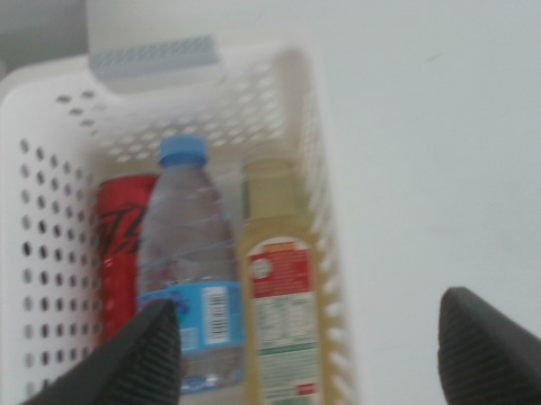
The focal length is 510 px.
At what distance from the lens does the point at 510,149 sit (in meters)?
0.411

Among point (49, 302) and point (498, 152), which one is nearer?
point (49, 302)

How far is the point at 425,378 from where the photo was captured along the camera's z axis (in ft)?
1.233

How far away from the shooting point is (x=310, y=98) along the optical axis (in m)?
0.297

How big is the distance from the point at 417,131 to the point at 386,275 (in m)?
0.125

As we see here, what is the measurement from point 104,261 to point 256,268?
12.1 centimetres

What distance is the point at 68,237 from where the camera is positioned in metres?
0.354

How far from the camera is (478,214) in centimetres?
40.1

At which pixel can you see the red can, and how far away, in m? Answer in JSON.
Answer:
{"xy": [121, 230], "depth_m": 0.372}

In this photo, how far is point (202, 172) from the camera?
1.105 ft

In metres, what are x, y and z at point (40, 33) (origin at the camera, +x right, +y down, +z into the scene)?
(-0.235, -0.174, 0.538)

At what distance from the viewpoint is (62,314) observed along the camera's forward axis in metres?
0.327

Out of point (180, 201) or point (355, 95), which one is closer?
point (180, 201)

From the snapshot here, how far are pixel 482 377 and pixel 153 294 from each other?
0.777ft

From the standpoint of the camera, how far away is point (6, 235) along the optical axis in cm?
28.5

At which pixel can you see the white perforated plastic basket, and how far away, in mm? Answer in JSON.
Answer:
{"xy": [33, 225], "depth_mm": 311}

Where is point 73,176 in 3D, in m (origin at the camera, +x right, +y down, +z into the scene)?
(-0.137, -0.019, 0.366)

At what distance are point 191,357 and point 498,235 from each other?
25.6 cm
